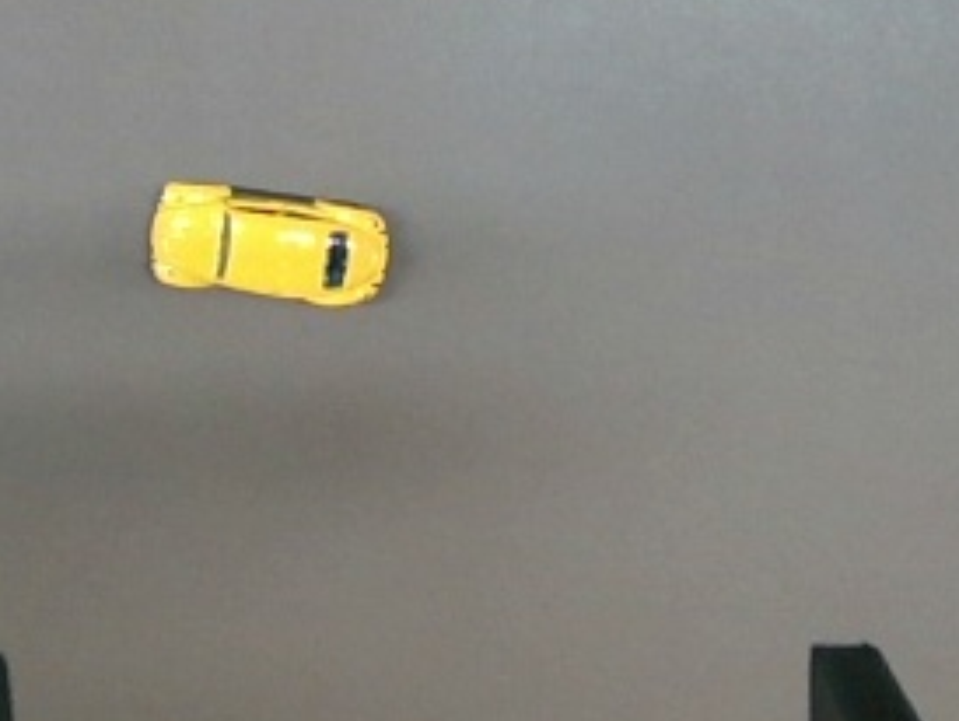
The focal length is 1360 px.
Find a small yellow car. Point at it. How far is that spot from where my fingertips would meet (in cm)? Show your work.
Where the fingertips would meet: pixel (416, 670), depth ≈ 16.4 cm
Small yellow car: pixel (306, 250), depth ≈ 58.2 cm
Ahead = object depth − fingertip depth = 58.2 − 16.4 = 41.8 cm
Right of the fingertips ≈ -7.5 cm
Down from the fingertips ≈ -2.8 cm
Distance = √(ahead² + right² + down²) = √(41.8² + (-7.5)² + (-2.8)²) = 42.6 cm
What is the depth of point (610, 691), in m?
0.637
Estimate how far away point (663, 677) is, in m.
0.637
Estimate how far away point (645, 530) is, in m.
0.631
